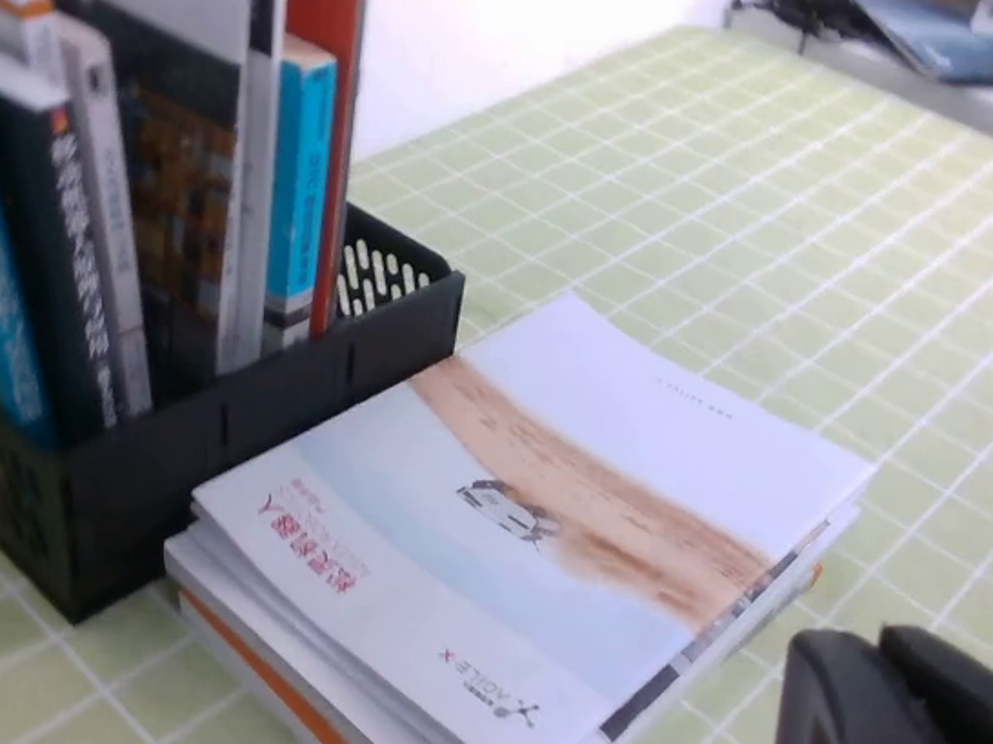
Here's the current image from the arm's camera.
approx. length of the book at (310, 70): 13.5 cm
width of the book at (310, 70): 2.3 cm
